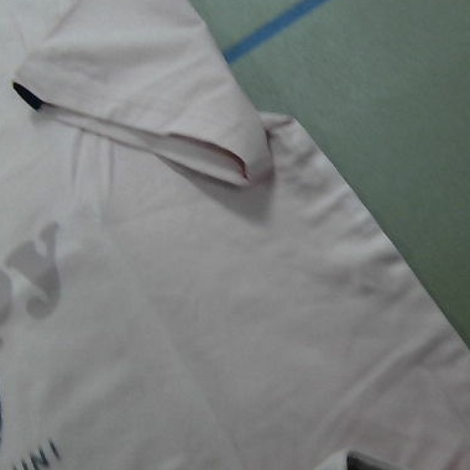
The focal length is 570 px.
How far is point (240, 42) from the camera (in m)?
0.34
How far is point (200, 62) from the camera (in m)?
0.33
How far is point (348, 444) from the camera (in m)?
0.26
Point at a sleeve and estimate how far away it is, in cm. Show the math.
Pixel: (131, 69)
Edges: (61, 121), (210, 34)
Size in the image = √((210 − 61)² + (121 − 34)²) = 173 px
Physical size ≈ 10.3 cm
Depth = focal length × physical size / size in the image = 570 × 10.3 / 173 = 33.9 cm
